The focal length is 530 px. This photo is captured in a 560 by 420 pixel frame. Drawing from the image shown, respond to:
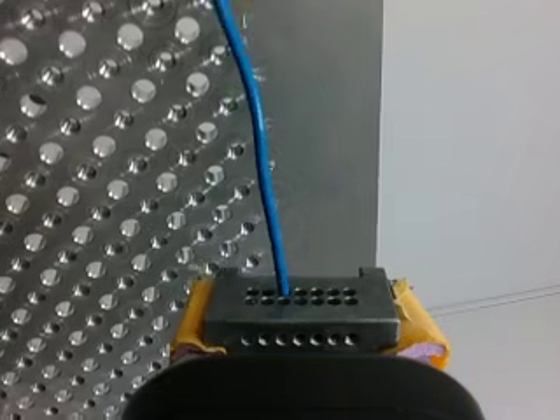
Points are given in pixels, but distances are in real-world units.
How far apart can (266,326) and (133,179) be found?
0.130m

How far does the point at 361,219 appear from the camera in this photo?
248mm

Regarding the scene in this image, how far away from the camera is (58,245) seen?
0.231m

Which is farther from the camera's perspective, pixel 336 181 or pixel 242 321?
pixel 336 181

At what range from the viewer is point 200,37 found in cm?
19.3

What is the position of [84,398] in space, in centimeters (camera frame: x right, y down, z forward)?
(-10.6, 10.2, 28.6)

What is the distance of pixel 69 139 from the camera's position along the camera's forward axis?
0.206 meters

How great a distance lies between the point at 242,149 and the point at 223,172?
1.3 cm

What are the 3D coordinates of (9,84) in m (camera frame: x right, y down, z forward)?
(-0.096, -0.045, 0.192)

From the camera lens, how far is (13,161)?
0.208 metres

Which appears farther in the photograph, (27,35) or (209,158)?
(209,158)

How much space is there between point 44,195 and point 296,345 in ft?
0.494

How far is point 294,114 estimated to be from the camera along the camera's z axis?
8.43 inches

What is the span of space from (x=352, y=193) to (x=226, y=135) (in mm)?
64

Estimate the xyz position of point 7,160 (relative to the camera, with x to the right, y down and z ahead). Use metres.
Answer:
(-0.105, -0.019, 0.207)

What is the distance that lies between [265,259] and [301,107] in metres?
0.078

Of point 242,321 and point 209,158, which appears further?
point 209,158

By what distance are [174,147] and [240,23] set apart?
0.055m

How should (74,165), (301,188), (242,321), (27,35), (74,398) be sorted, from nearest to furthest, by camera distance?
(242,321) → (27,35) → (74,165) → (301,188) → (74,398)

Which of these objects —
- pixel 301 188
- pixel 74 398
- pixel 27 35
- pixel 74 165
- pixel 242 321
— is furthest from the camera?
pixel 74 398

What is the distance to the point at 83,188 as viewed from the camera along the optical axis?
21.8 cm

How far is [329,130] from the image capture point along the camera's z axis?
0.221 meters

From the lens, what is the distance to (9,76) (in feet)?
0.625
